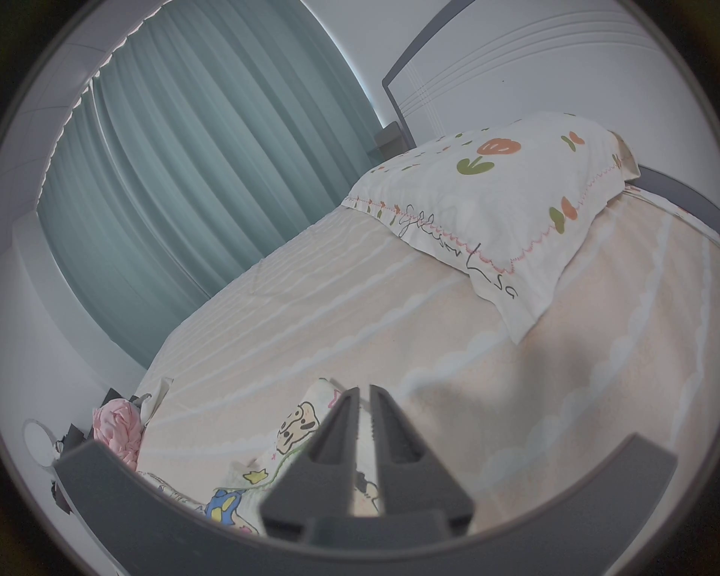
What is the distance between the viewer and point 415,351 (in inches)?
6.07

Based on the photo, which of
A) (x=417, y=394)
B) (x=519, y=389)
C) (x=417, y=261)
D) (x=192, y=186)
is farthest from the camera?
(x=192, y=186)

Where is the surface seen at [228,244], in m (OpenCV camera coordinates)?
(-0.867, -0.293, 1.121)

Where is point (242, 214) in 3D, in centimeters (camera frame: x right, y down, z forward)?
(-73.7, -46.7, 106.6)

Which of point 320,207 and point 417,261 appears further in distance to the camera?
point 320,207

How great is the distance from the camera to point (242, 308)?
0.50m

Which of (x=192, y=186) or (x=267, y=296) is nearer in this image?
(x=267, y=296)

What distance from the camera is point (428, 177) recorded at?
0.698ft

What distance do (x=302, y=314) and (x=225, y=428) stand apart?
19.5cm

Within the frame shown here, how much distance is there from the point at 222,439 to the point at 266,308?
268mm

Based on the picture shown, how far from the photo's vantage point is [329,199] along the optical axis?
117.3 centimetres

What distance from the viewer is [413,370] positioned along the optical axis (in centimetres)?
14.2

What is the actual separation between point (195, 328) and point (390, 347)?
2.983ft

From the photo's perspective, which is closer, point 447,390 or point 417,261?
point 447,390

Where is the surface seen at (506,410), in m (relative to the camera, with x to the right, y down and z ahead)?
(0.089, 0.073, 0.087)

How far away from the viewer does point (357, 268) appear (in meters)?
0.31

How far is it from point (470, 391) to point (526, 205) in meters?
0.15

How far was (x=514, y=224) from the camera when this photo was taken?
119 millimetres

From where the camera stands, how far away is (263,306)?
415 millimetres

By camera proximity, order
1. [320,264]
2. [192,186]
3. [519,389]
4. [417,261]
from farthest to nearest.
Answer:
[192,186] > [320,264] > [417,261] > [519,389]

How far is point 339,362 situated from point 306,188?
119.2 centimetres

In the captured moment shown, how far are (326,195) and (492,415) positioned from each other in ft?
4.24

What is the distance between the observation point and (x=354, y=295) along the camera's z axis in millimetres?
261
